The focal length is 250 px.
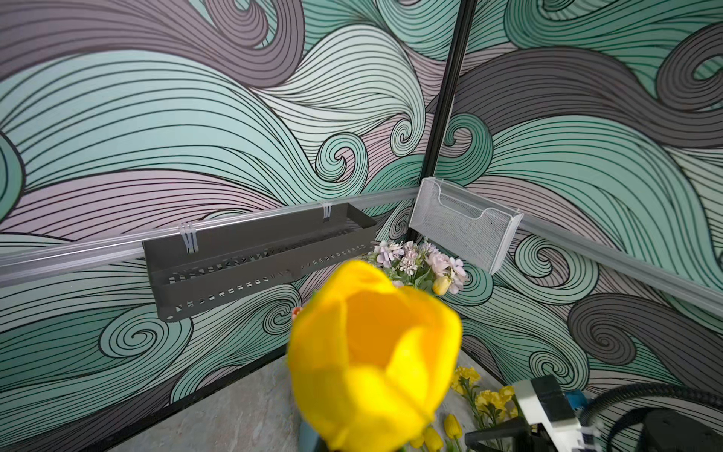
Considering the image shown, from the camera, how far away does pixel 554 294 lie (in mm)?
623

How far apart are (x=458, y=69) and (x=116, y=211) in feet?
2.626

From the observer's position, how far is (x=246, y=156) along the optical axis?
47.0 centimetres

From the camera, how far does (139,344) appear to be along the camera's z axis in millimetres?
493

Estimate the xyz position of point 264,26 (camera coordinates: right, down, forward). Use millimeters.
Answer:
(-148, -307, 407)

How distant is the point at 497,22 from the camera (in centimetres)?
59.9

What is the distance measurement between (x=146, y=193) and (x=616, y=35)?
0.857 meters

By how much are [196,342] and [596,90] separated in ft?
3.183

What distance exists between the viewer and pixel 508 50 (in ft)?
1.947

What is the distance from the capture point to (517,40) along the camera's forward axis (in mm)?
576

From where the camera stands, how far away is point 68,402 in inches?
17.71

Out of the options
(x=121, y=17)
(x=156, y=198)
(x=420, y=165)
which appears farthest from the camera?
(x=420, y=165)

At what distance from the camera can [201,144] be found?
0.418 meters

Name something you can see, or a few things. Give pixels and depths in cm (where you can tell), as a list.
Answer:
- yellow tulip (372, 351)
- corner post (446, 97): 71.2 cm
- rail (78, 254): 35.1 cm

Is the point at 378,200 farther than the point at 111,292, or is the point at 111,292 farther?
the point at 378,200

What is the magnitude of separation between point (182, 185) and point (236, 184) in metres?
0.085

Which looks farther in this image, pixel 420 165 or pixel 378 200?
pixel 420 165

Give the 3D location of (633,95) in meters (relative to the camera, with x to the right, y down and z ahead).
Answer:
(0.505, -0.232, 0.461)
